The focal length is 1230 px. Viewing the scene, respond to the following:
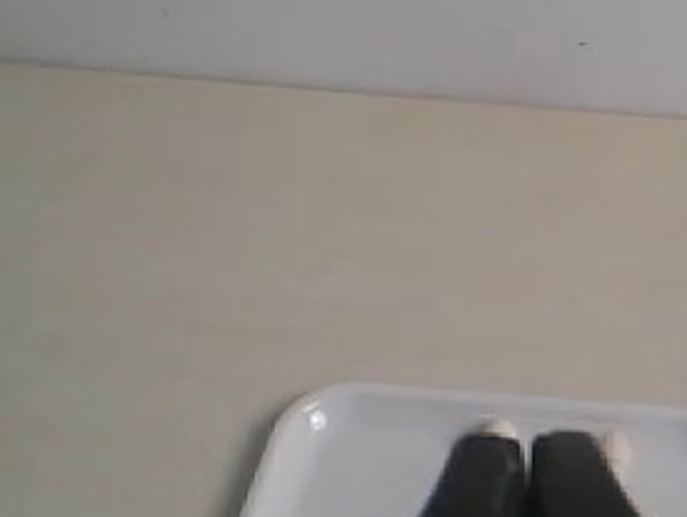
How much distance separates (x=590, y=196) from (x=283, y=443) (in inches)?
8.35

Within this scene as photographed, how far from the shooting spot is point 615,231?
23.55 inches

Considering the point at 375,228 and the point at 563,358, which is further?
the point at 375,228

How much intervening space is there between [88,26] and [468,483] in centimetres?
68.8

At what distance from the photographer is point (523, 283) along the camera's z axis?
1.896 ft

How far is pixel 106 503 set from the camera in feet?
1.691

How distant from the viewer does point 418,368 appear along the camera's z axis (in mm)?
546

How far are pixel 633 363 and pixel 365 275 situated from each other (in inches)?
5.49

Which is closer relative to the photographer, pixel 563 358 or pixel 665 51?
pixel 563 358

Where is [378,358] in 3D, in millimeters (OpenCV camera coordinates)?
(16, 44, 555)

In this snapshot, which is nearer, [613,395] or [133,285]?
[613,395]

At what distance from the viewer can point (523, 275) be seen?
582 millimetres

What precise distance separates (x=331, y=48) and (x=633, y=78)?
0.175 m

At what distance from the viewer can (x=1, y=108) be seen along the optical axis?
0.754 meters

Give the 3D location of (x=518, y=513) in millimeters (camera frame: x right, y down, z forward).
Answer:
(14, 20, 99)

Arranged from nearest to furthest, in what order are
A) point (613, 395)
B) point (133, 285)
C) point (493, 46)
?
point (613, 395) < point (133, 285) < point (493, 46)

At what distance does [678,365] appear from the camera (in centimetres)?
52.4

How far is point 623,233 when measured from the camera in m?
0.596

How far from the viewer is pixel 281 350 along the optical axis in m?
0.567

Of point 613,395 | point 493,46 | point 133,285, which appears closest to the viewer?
point 613,395

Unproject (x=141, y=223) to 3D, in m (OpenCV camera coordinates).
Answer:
(-0.102, -0.019, 0.652)

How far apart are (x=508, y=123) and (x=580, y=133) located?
42 mm

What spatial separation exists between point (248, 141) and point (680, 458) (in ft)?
1.046
